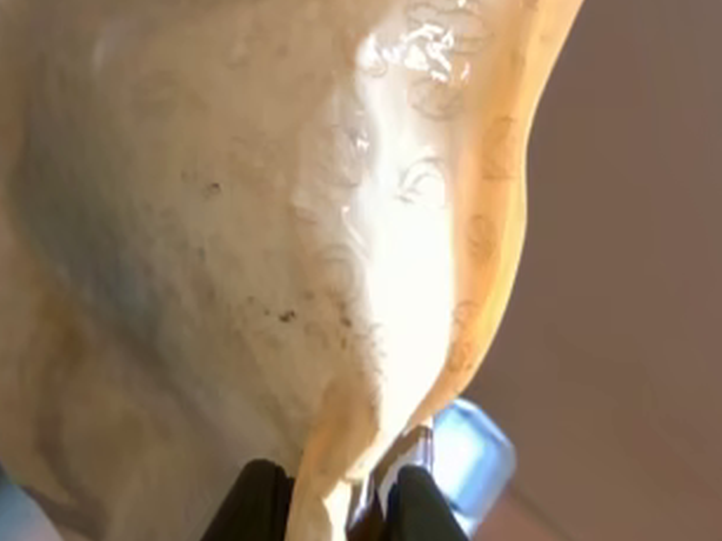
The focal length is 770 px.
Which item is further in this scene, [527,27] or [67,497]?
[67,497]

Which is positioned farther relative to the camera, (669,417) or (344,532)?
(669,417)

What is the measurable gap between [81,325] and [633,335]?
61.1 centimetres

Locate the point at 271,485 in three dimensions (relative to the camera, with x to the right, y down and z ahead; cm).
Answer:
(-1.0, 2.4, 8.5)

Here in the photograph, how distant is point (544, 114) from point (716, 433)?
357mm

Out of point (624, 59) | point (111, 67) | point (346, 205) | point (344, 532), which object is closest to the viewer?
point (344, 532)

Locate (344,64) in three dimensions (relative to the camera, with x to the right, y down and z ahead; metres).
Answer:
(-0.003, -0.031, 0.113)

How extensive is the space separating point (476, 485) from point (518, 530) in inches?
6.34

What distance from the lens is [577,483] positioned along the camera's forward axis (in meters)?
0.835

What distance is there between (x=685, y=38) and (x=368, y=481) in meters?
0.499

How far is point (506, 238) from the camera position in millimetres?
111

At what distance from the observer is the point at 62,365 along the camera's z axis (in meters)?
0.145

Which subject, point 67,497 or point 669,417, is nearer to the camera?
point 67,497

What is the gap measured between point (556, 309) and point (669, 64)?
0.812 feet

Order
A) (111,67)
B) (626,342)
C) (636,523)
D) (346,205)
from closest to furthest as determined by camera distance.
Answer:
(346,205) < (111,67) < (626,342) < (636,523)

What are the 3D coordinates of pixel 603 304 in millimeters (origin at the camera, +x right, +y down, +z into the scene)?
(208, 29, 670)

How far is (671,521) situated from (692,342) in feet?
0.849

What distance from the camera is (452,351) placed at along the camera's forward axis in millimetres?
105

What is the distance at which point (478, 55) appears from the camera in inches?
4.54

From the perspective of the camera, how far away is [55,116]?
13.9 centimetres

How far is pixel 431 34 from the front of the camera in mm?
115

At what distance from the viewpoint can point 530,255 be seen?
66.4 centimetres

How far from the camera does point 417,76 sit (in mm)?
114
